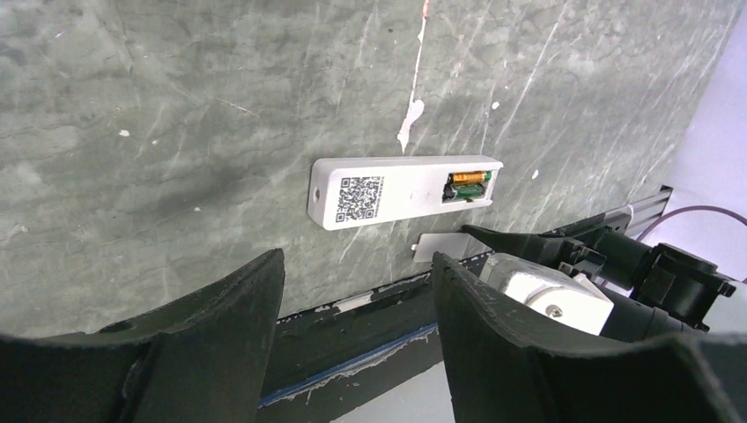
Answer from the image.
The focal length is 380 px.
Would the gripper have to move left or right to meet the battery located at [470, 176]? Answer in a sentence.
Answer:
The side of the gripper that the battery located at [470, 176] is on is the right.
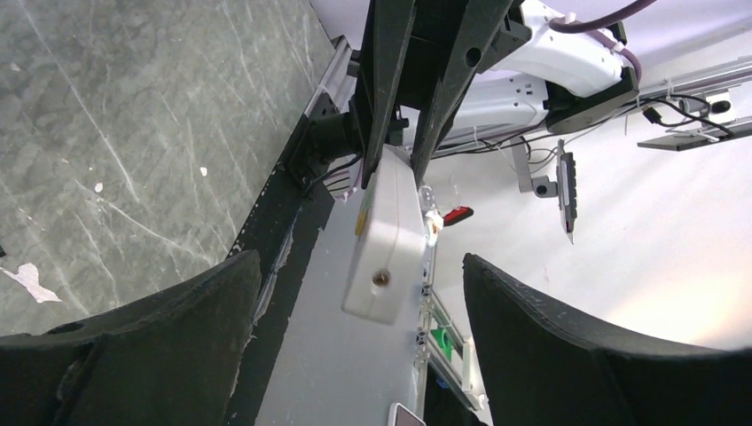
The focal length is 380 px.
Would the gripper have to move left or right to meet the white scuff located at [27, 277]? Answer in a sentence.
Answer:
The side of the gripper that the white scuff located at [27, 277] is on is the left.
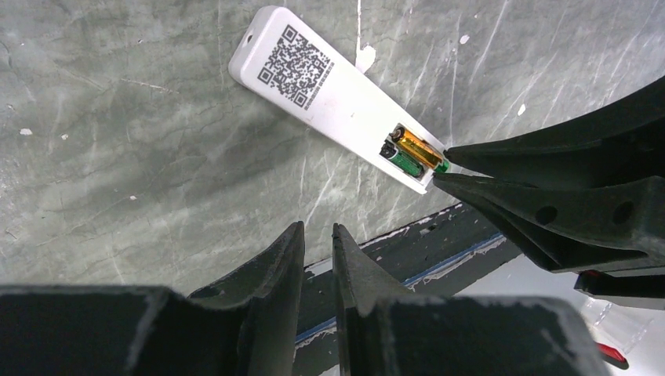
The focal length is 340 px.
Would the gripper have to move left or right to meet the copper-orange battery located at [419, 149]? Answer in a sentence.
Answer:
The side of the gripper that the copper-orange battery located at [419, 149] is on is the right.
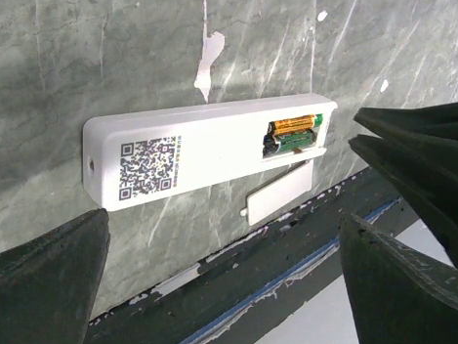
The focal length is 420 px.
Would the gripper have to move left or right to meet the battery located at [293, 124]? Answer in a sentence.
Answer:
The side of the gripper that the battery located at [293, 124] is on is the right.
